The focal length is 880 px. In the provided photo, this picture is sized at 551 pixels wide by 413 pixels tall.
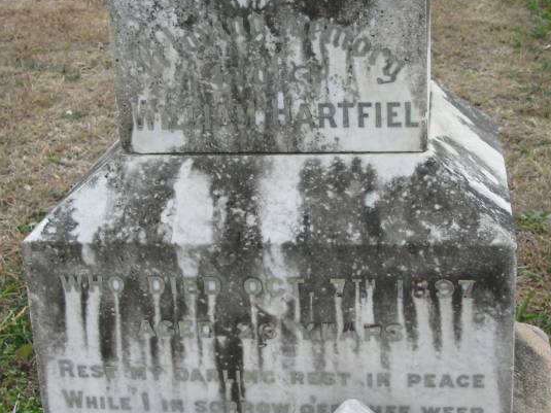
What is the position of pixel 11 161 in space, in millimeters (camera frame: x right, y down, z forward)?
(-1561, -268, 5207)

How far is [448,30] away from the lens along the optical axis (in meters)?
7.89

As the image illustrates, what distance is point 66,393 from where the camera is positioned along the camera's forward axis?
2391 millimetres

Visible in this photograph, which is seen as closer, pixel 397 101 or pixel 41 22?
pixel 397 101

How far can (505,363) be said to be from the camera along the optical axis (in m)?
2.21

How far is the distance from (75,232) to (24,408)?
117 centimetres

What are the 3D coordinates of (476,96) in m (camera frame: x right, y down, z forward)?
(1.44, -0.79, 6.30)

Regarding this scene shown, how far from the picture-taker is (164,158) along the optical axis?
2.32 m

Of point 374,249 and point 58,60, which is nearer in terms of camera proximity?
point 374,249

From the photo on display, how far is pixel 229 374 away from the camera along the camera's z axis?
2312mm

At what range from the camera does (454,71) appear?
685 cm

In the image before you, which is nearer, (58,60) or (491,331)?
(491,331)

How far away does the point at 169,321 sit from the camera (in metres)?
2.28

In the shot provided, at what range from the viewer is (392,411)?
229 cm

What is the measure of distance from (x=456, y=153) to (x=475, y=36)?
563 cm

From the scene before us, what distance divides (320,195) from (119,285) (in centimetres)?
57

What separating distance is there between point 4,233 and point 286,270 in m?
2.54

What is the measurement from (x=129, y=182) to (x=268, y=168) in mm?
366

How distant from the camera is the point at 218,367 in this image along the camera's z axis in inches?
90.9

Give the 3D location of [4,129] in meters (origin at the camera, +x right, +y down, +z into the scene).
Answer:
(-1.75, -0.50, 5.68)

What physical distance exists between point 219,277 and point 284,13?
0.67 meters
